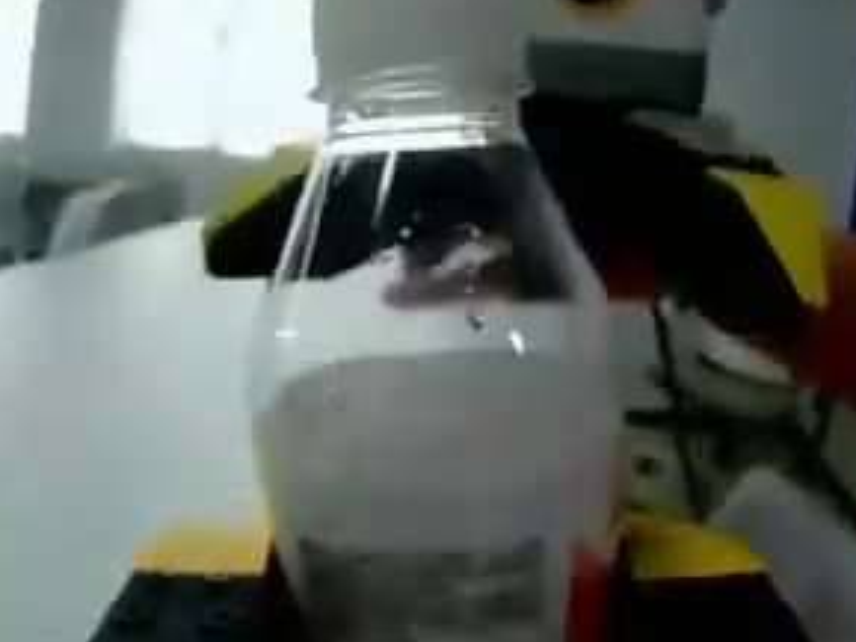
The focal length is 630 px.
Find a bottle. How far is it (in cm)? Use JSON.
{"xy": [433, 400], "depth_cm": 7.1}
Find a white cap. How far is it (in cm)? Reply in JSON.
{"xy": [407, 4], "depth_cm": 8.5}
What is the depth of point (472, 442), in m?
0.071
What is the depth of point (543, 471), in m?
0.073
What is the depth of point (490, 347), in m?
0.071
